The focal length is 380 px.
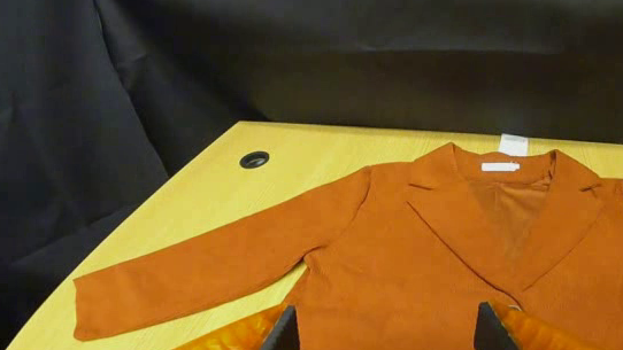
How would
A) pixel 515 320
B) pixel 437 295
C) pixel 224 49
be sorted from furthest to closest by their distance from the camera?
pixel 224 49, pixel 437 295, pixel 515 320

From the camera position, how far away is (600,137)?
444 millimetres

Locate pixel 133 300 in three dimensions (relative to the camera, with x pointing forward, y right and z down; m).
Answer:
(0.398, -0.229, 0.174)

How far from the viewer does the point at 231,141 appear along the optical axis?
2.349ft

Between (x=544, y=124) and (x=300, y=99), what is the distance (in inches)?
16.44

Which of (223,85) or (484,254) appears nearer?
(484,254)

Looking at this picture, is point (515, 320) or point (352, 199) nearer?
point (515, 320)

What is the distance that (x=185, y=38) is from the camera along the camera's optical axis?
636mm

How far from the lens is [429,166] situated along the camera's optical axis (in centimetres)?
49.9

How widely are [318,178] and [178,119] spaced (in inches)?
16.92

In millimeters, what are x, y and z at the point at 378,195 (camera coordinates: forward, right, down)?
(481, 89, 32)

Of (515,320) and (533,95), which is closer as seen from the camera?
(515,320)

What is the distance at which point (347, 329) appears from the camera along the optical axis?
1.027 ft

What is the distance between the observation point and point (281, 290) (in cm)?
38.1

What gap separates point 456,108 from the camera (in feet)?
1.720

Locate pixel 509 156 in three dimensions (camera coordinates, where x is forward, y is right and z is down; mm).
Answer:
(476, 286, -29)

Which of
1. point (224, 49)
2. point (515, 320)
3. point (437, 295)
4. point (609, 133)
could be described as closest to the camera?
point (515, 320)

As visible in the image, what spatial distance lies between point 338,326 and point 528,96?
43.1 centimetres

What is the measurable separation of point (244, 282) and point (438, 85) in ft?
1.328

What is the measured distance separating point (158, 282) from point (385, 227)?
11.66 inches

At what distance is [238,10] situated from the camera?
0.543 meters

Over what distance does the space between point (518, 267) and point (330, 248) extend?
0.689 feet

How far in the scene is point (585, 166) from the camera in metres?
0.392
